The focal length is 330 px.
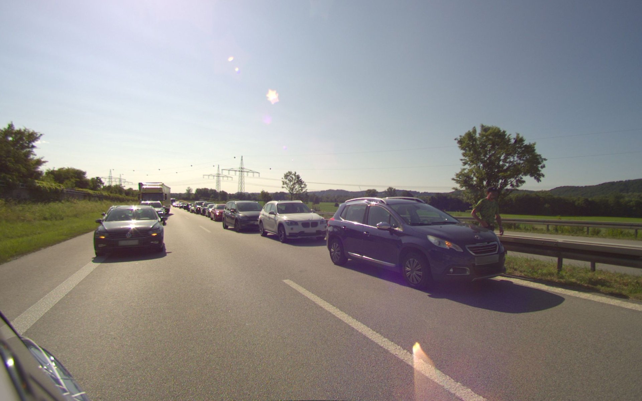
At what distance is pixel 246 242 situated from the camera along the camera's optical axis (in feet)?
42.0

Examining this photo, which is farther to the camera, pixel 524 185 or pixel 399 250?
pixel 524 185

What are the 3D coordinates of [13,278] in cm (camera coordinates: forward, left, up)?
(699, 634, -161)

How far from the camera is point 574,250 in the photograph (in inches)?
232

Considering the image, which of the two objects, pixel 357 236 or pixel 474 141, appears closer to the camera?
pixel 357 236

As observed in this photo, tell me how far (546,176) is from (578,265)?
20847 millimetres

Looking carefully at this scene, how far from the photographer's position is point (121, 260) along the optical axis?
8970 millimetres

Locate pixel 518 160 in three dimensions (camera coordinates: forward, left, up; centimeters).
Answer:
(2691, -1630, 305)

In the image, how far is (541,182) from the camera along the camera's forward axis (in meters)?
26.4

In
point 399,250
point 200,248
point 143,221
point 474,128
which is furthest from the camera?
point 474,128

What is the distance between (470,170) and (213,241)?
2306 cm

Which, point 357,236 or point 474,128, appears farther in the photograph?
point 474,128

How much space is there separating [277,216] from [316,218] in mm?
1644

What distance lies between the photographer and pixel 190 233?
17.7 m

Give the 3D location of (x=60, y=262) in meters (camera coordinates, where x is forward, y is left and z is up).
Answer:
(8.91, 6.83, -1.64)

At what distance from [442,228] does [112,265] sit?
7.76 metres

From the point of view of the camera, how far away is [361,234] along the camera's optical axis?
6911 mm

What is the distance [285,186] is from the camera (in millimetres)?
73979

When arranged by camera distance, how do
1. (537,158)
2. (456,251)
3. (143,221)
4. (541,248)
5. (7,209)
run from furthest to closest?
(537,158), (7,209), (143,221), (541,248), (456,251)

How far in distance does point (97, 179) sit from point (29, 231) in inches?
1729

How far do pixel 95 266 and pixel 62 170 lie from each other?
4777cm

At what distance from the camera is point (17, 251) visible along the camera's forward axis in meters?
10.8

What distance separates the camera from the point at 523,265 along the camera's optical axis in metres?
6.98
